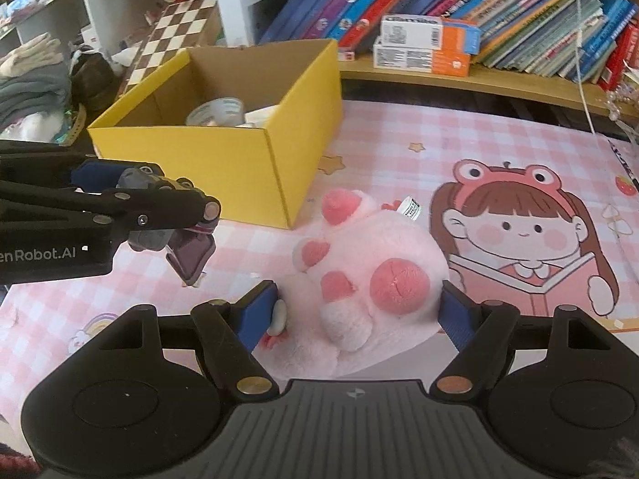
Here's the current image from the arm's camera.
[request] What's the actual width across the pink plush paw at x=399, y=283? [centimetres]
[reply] 2.1
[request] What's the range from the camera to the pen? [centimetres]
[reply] 40.7
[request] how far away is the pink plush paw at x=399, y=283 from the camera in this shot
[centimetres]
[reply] 11.5
